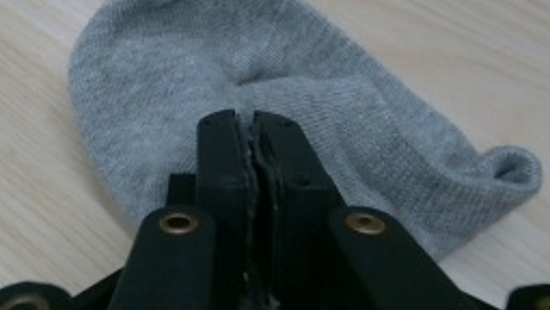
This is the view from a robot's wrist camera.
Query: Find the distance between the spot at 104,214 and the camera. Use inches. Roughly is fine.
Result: Around 4 in.
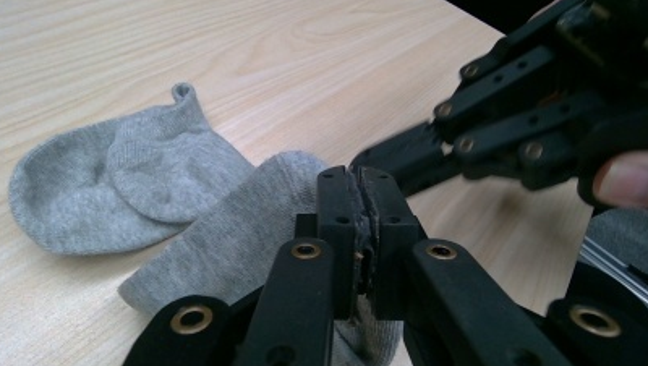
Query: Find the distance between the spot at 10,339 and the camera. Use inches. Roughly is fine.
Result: Around 5 in.
